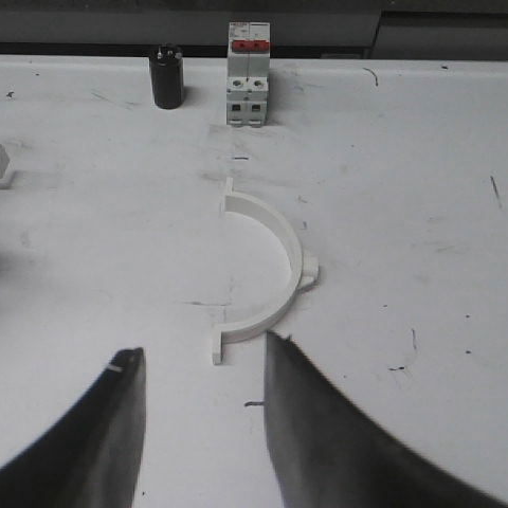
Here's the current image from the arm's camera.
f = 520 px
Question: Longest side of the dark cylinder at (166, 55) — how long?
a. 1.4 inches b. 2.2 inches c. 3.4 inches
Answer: b

